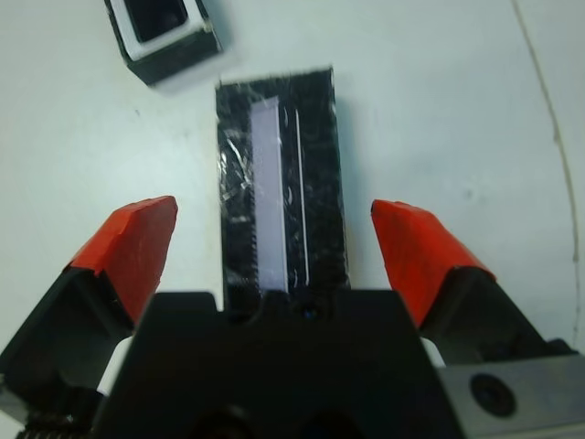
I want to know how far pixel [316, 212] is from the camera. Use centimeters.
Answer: 12.4 cm
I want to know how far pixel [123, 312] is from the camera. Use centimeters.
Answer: 8.3 cm
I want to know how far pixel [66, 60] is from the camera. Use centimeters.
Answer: 17.4 cm
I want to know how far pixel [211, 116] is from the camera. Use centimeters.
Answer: 16.2 cm
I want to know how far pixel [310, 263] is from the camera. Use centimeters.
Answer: 12.3 cm
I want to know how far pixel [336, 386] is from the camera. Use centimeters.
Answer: 4.3 cm
